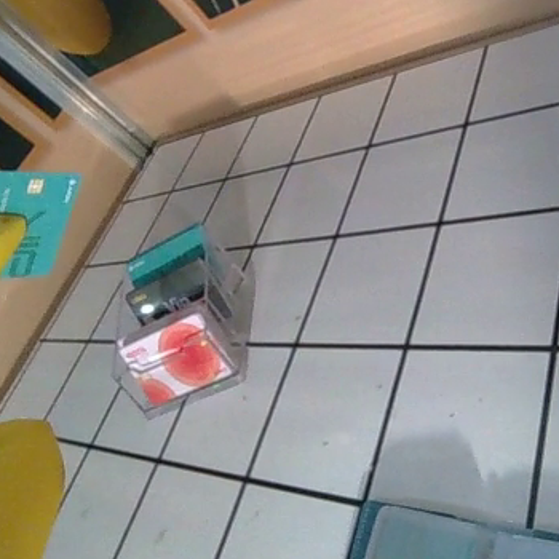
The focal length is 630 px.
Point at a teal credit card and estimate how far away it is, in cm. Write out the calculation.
Position in the image: (35, 195)
Edge pixels: (28, 276), (31, 172)
Size in pixels = √((31 − 28)² + (276 − 172)²) = 104 px
True size ≈ 6.6 cm
Distance from the camera = focal length × true size / size in pixels = 630 × 6.6 / 104 = 40.0 cm
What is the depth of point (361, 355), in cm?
43.2
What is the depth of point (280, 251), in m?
0.56
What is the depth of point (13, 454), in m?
0.08
